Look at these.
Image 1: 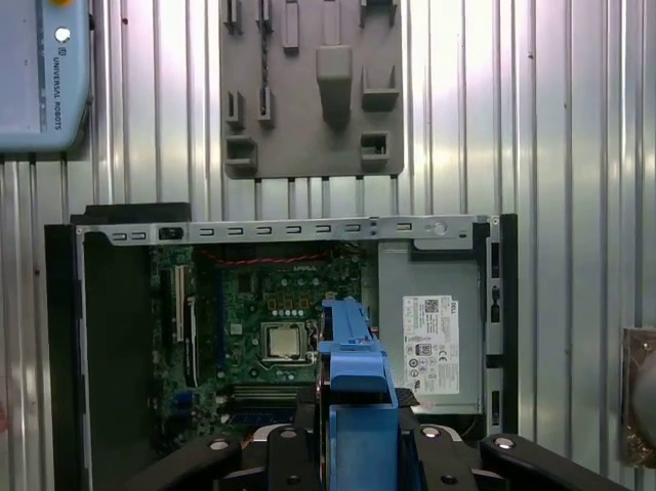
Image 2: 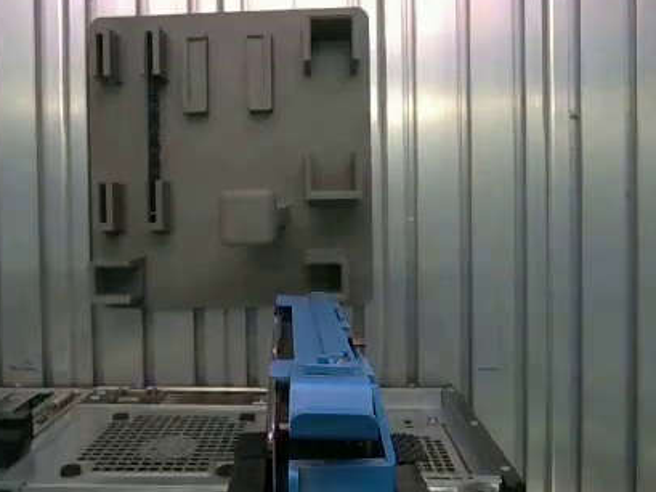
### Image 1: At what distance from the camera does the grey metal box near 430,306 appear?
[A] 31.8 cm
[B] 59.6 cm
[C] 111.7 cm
A

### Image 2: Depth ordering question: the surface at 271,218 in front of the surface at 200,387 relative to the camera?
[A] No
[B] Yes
B

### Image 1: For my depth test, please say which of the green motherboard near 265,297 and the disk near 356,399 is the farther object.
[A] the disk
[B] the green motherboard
B

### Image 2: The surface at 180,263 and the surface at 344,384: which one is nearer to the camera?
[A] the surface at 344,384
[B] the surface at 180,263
A

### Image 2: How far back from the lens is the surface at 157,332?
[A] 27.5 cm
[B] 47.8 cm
B

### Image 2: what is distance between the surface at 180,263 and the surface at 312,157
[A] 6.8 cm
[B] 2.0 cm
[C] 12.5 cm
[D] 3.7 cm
C

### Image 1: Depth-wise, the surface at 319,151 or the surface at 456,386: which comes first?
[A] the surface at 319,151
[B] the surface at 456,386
B

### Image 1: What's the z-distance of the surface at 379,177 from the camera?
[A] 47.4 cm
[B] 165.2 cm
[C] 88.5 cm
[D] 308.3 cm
A

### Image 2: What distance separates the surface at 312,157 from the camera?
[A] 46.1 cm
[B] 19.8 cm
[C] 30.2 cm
A

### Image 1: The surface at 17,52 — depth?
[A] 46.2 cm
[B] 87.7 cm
A

